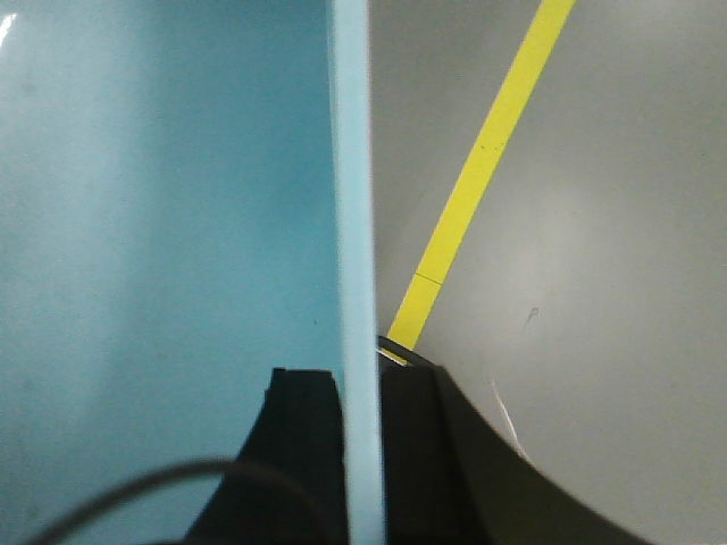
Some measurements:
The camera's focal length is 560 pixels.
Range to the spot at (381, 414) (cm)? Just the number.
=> 9.7
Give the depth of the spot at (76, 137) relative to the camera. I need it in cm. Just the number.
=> 20.0
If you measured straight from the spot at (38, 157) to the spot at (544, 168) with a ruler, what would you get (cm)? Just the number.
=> 102.4
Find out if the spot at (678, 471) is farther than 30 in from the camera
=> yep
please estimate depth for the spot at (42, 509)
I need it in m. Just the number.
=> 0.193
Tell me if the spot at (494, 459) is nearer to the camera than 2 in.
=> nope
